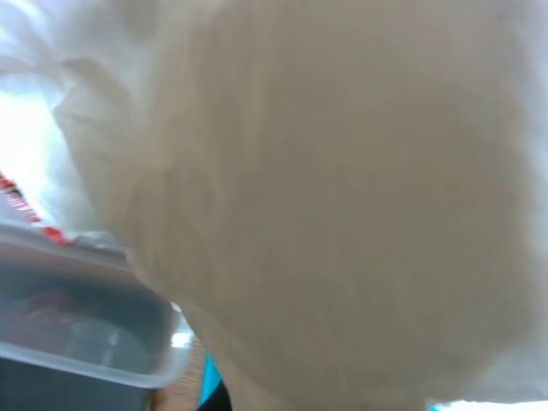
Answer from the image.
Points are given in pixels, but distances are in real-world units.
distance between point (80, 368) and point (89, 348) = 11mm
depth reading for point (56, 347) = 178mm
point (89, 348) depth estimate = 180mm
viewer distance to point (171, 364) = 171mm
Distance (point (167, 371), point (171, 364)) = 4mm
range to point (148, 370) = 171mm
